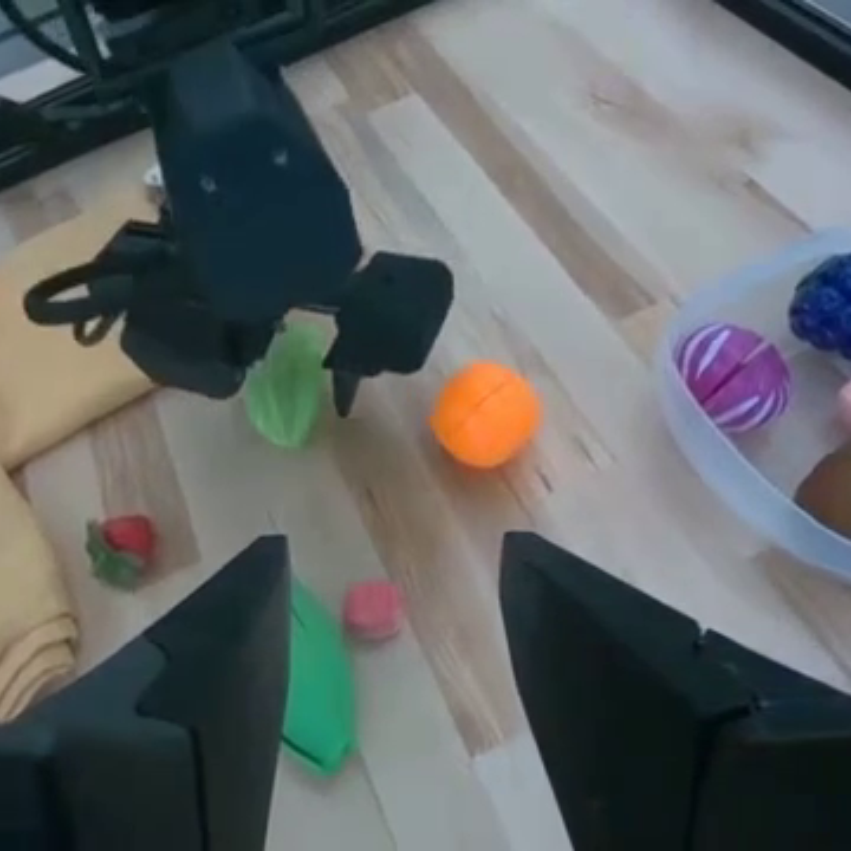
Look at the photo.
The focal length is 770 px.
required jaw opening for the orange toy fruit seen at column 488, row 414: 51 mm
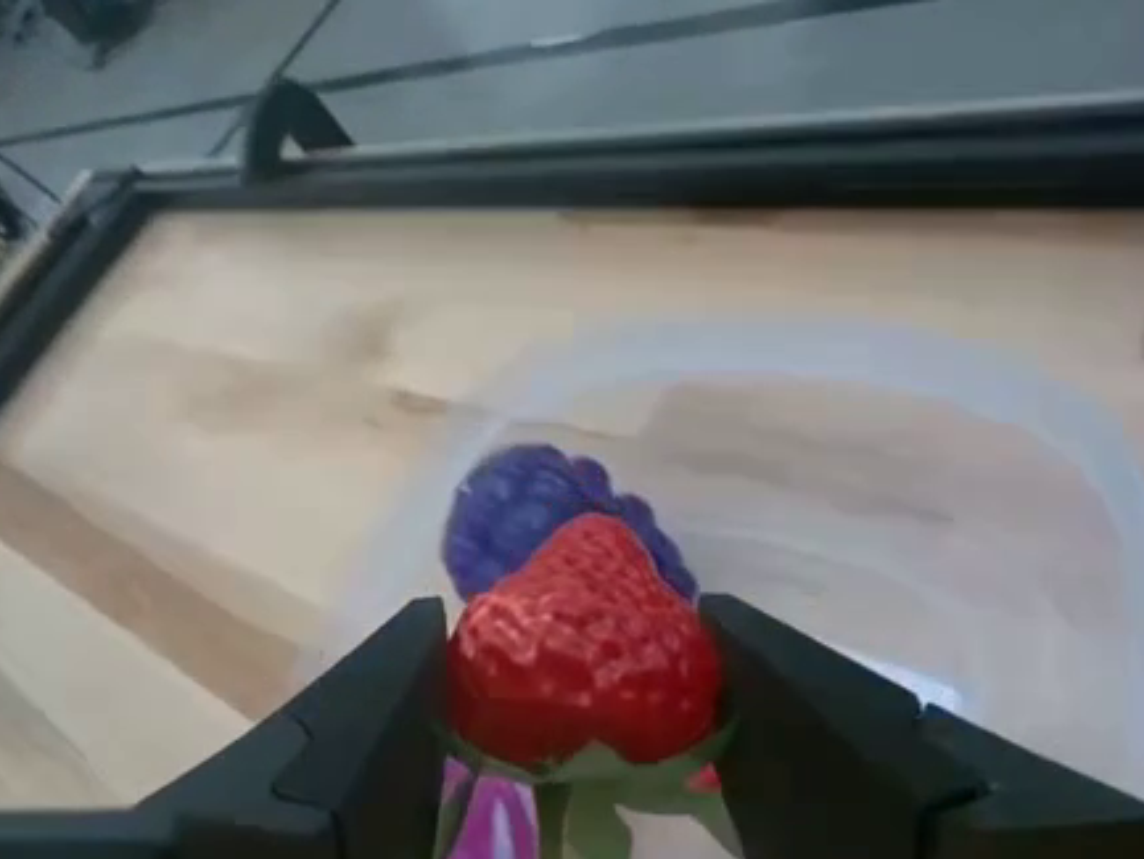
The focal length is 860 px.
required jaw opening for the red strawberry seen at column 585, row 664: 28 mm
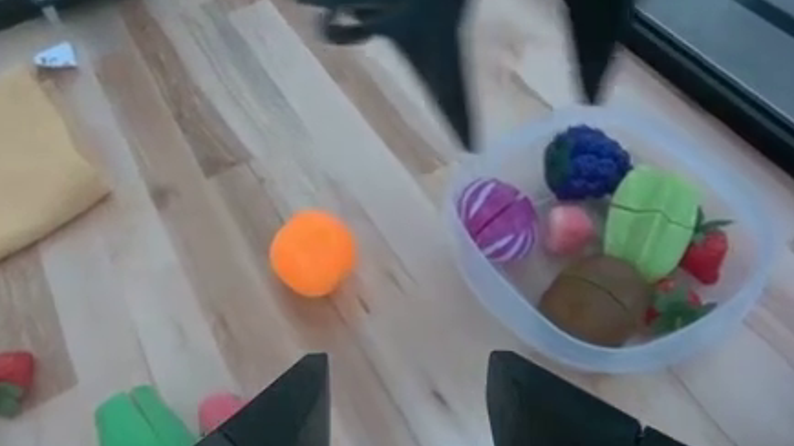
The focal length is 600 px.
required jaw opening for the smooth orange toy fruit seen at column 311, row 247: 50 mm
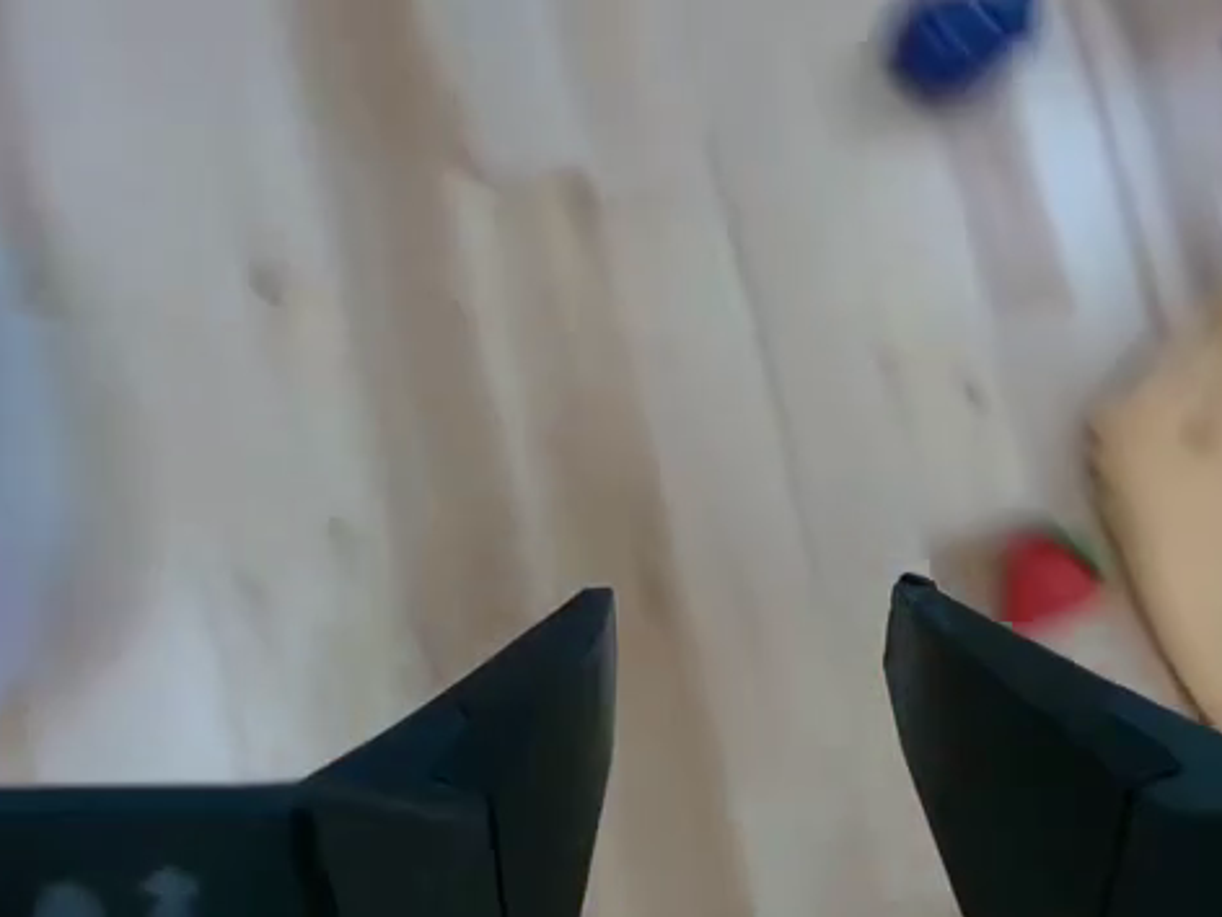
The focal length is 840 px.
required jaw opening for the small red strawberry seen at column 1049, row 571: 31 mm
